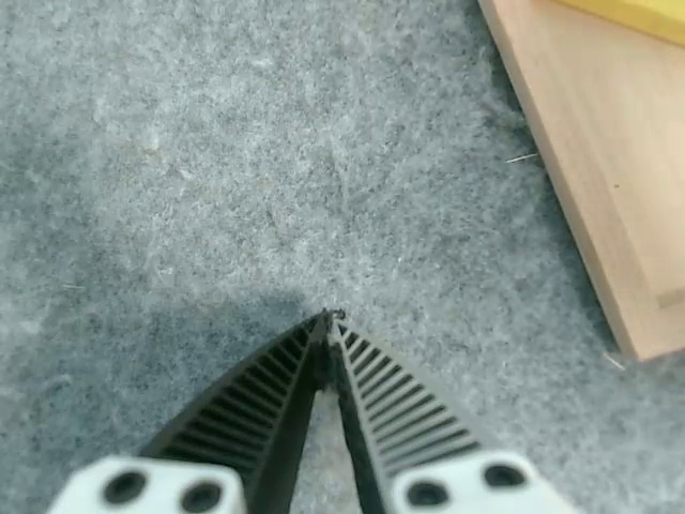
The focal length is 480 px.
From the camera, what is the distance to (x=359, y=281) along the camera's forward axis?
13.6cm

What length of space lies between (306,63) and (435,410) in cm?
10.6

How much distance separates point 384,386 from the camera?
0.317 ft

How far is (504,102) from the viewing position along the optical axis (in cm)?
13.8

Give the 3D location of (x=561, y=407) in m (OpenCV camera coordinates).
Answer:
(0.057, 0.040, 0.127)

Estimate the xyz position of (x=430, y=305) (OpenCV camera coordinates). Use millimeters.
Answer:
(25, 14, 134)

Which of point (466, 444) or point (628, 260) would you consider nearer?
point (466, 444)

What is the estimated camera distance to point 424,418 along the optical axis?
0.288ft

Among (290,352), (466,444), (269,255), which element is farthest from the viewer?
(269,255)

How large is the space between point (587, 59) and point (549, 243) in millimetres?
53

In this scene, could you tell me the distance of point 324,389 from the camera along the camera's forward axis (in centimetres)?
12.9

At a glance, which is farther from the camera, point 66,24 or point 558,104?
point 66,24

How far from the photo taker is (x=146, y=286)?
0.466ft

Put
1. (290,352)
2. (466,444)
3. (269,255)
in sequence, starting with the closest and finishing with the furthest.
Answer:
(466,444) < (290,352) < (269,255)

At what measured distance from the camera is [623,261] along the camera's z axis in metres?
0.12

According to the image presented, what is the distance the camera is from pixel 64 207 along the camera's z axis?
0.483 ft

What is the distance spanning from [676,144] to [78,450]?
18.6 cm

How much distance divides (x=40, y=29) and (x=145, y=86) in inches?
1.69

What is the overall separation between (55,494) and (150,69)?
0.419 ft

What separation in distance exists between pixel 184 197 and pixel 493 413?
10.6 cm

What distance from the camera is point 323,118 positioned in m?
0.14

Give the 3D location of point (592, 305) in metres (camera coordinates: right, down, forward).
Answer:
(0.067, 0.013, 0.129)
